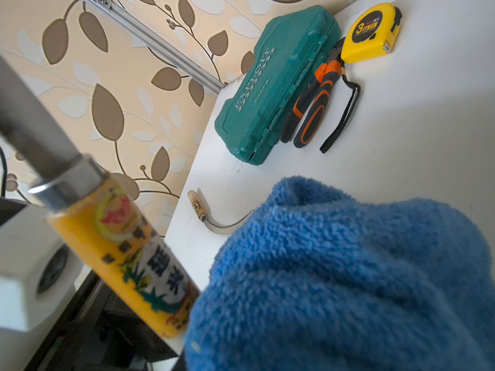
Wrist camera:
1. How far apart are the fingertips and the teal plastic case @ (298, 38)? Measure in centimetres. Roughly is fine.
approximately 34 centimetres
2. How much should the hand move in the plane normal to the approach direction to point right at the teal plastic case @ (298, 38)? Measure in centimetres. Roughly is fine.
right: 9 centimetres, then up: 13 centimetres
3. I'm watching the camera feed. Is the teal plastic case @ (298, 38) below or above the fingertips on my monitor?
above
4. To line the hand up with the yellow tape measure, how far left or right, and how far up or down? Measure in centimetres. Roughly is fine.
right: 16 centimetres, then up: 13 centimetres
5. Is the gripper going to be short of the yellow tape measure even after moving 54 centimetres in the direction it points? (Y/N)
N
